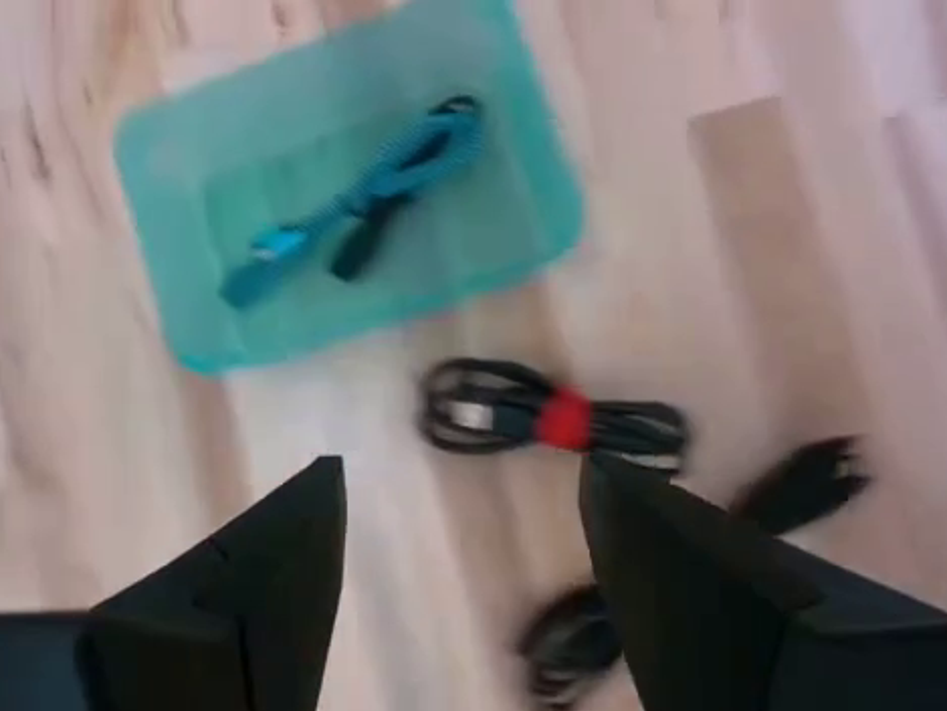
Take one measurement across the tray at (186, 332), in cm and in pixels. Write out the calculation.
True span ≈ 22.9 cm
Opposite edges: (142, 247), (551, 115)
Span in pixels = √((551 - 142)² + (247 - 115)²) = 430 px
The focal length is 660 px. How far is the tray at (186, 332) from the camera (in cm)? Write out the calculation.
Distance from the camera = focal length · true span / span in pixels = 660 · 22.9 / 430 = 35.1 cm
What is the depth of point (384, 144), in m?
0.343
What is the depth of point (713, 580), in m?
0.068
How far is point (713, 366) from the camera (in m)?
0.318
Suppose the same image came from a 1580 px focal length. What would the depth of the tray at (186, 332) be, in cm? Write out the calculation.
Distance from the camera = focal length · true span / span in pixels = 1580 · 22.9 / 430 = 84.1 cm
